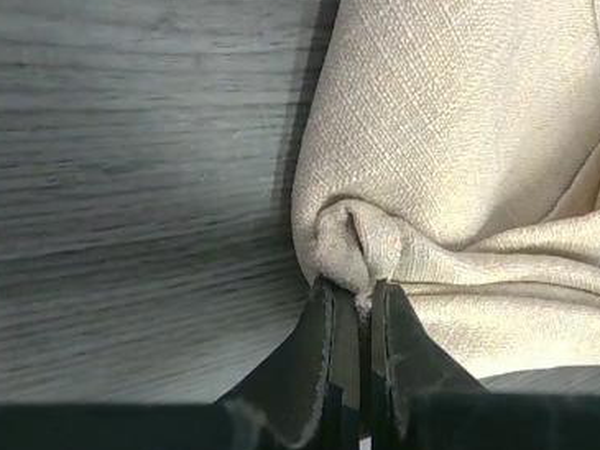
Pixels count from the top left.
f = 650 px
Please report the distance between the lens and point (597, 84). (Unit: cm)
Seen from the camera, point (597, 84) lies at a depth of 18.2 cm.
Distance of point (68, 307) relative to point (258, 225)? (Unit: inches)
A string stretched from point (258, 225) to point (68, 307) would measure 1.6 in.
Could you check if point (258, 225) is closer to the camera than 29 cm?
yes
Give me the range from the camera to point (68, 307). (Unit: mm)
The camera sees point (68, 307) at a depth of 125 mm.
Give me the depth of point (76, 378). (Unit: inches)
Relative to the camera, point (76, 378) sits at a depth of 5.2 in.
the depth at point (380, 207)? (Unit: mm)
Seen from the camera, point (380, 207) lies at a depth of 147 mm.
